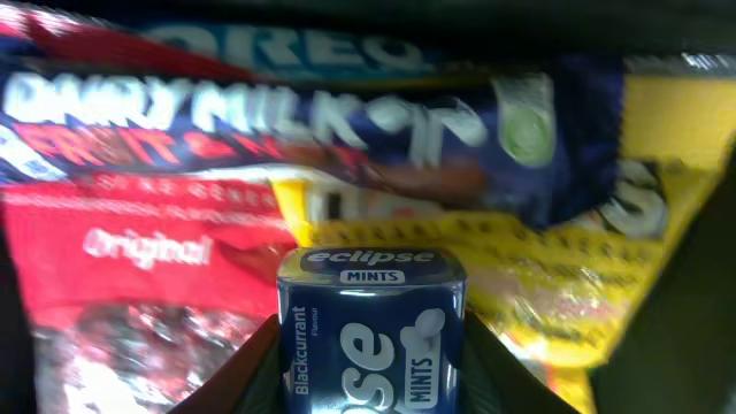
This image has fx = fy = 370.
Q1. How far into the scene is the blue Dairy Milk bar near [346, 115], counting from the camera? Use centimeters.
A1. Roughly 7.2 cm from the viewpoint.

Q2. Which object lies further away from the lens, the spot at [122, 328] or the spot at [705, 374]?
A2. The spot at [122, 328] is more distant.

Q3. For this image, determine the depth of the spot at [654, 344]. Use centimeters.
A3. It's about 9.5 cm away.

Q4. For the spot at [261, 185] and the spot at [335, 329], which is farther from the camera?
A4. The spot at [261, 185] lies farther out.

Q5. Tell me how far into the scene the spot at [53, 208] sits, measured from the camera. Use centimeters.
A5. Close to 9.8 cm.

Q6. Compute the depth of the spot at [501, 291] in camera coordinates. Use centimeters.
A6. The spot at [501, 291] sits about 9.0 cm away.

